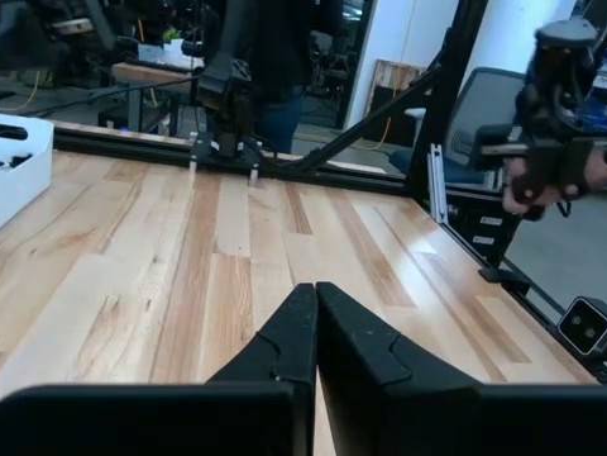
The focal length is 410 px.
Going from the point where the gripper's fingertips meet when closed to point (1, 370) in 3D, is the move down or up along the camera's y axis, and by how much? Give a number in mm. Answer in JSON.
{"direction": "down", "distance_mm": 77}

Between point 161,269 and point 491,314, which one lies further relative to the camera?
point 491,314

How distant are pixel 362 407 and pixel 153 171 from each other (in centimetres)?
66.5

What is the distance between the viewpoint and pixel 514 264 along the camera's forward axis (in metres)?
2.743

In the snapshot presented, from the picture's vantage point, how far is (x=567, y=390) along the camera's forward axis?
1.43 inches

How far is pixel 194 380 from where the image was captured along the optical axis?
293 millimetres

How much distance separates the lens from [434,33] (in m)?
4.418

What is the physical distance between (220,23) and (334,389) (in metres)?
0.685

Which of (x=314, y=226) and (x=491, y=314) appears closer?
(x=491, y=314)

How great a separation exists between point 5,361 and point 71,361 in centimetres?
4.3

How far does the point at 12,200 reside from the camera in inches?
17.13

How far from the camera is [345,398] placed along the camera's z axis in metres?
0.076

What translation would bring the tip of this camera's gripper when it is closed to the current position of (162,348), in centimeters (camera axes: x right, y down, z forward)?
(-11.5, 7.5, 20.5)

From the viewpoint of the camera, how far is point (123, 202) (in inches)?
21.21

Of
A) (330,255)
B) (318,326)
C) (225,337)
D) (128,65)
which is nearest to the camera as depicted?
(318,326)

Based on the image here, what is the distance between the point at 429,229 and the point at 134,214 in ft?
1.455

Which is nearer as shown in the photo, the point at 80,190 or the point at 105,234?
the point at 105,234

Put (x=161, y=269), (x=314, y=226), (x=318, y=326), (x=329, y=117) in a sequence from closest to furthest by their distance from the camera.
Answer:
(x=318, y=326) < (x=161, y=269) < (x=314, y=226) < (x=329, y=117)

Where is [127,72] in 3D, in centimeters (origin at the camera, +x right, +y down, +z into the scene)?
(-80.4, -70.5, 182.1)

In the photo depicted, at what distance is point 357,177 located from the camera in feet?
2.588

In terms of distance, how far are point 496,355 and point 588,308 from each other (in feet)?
0.345

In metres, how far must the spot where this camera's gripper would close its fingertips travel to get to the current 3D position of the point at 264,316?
0.281

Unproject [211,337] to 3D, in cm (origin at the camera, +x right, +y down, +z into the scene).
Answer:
(-7.7, 9.2, 33.9)

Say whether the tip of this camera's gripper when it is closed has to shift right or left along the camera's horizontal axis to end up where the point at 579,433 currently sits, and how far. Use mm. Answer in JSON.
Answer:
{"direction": "right", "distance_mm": 20}

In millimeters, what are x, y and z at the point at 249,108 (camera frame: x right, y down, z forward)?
(-92, -203, 694)

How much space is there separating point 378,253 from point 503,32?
13.670 feet

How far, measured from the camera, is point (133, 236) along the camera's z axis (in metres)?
0.463
